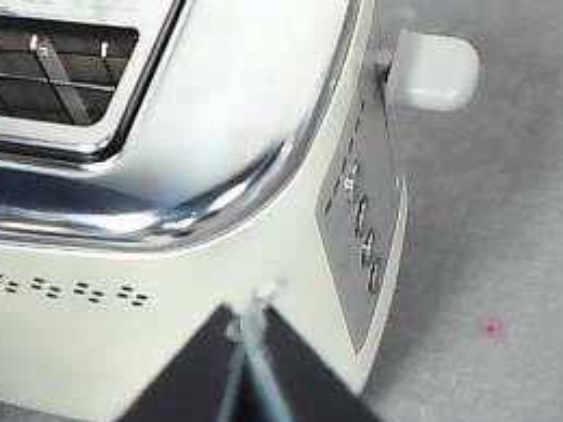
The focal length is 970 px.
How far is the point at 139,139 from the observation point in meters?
0.263

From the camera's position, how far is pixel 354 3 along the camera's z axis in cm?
28.5

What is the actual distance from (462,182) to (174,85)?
0.714ft

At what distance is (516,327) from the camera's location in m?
0.415

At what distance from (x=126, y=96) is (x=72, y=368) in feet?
0.406

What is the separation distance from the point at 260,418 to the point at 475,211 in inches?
13.73

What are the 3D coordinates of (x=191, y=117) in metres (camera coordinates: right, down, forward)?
(-0.025, -0.025, 0.264)

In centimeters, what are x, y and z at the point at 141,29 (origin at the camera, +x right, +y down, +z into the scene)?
(-4.1, -5.3, 28.3)

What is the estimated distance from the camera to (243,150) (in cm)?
25.8

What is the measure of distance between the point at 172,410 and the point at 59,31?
8.61 inches

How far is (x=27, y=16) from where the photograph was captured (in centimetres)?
29.5

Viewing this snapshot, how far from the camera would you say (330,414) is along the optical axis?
100mm

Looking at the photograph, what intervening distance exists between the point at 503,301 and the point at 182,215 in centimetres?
21.2

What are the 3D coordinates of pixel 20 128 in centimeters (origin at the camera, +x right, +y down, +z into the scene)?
(-7.3, -2.3, 27.0)

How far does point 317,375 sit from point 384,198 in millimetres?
260

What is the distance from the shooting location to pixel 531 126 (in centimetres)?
46.4

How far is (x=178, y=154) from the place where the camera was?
0.849 ft

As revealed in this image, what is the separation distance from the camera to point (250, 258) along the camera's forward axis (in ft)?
0.892
